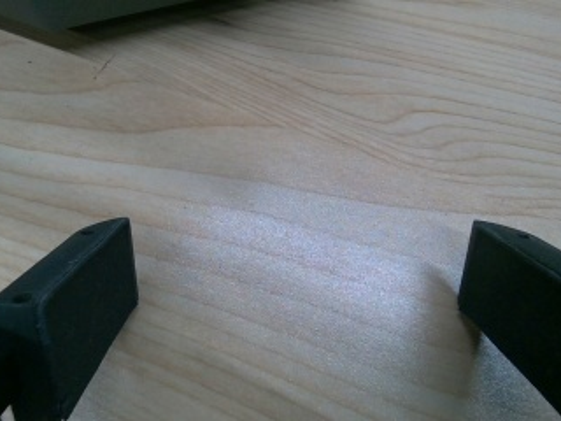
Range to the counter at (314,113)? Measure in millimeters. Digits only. 126
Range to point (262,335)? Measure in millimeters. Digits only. 91
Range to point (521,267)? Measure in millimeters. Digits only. 70
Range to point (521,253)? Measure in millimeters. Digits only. 70
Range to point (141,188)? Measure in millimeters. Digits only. 109
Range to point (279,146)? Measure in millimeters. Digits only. 119
